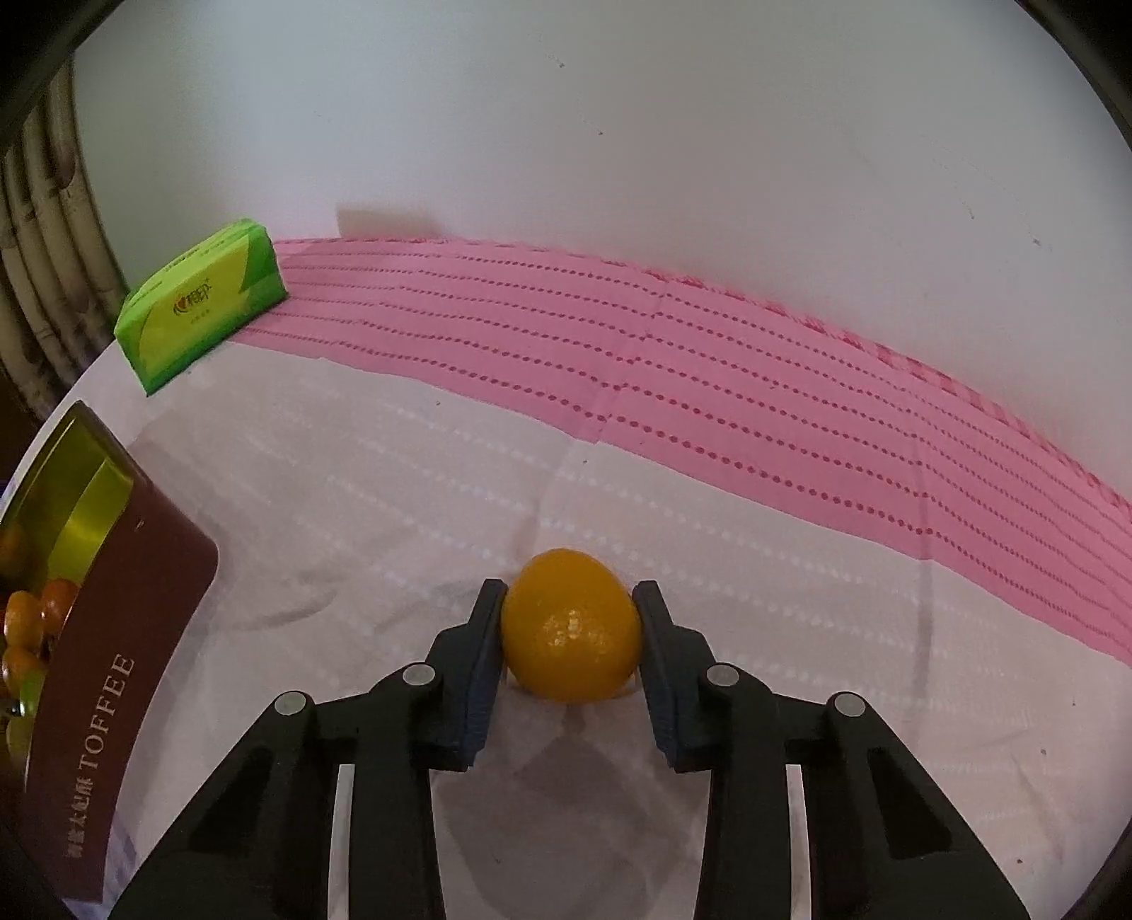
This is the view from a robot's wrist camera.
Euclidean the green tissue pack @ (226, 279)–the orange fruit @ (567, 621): 30.4 cm
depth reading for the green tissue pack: 20.1 cm
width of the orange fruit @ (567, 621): 3.4 cm
